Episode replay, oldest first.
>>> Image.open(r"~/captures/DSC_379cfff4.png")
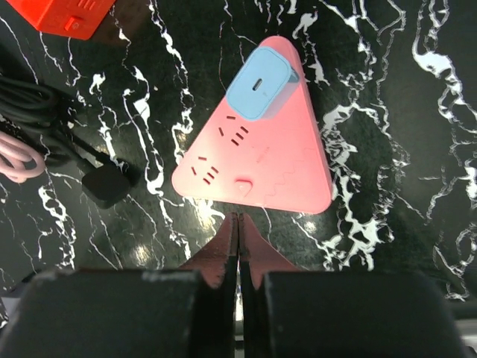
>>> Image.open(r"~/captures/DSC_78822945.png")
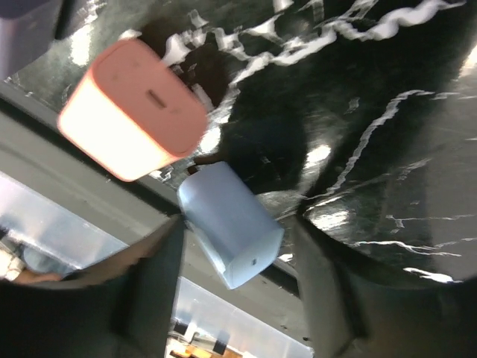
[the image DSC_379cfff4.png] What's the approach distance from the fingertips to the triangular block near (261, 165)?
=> 7.7 centimeters
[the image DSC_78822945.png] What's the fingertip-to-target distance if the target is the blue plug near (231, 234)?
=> 2.3 centimeters
